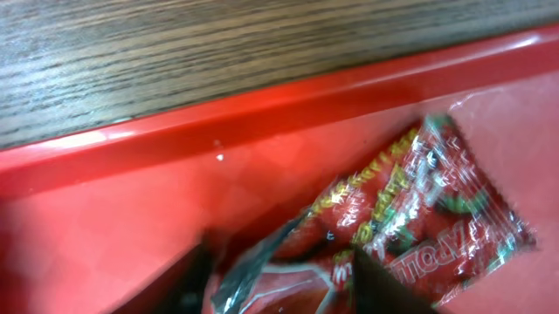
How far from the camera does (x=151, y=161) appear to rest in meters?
0.087

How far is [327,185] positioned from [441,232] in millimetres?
38

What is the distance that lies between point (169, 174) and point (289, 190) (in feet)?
0.131

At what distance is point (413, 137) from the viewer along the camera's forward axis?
91mm

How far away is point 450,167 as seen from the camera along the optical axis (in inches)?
3.44

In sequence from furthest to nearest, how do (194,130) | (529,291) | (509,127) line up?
(529,291), (509,127), (194,130)

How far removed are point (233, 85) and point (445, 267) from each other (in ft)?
0.286

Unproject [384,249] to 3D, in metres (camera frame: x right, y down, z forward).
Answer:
(0.032, 0.028, 0.086)

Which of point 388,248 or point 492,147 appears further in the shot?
point 492,147

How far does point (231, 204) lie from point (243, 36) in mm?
55

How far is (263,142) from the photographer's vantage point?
0.304 ft

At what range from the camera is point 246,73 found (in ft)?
0.295

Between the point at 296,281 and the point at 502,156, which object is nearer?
the point at 296,281

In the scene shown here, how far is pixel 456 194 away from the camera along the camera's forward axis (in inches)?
3.42

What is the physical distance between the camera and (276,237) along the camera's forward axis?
9.1 centimetres

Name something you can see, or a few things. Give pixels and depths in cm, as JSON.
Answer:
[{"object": "crumpled red wrapper", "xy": [410, 217], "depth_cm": 8.6}]

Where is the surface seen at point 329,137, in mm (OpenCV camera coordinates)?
(17, -7, 96)

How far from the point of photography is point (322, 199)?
0.093 m
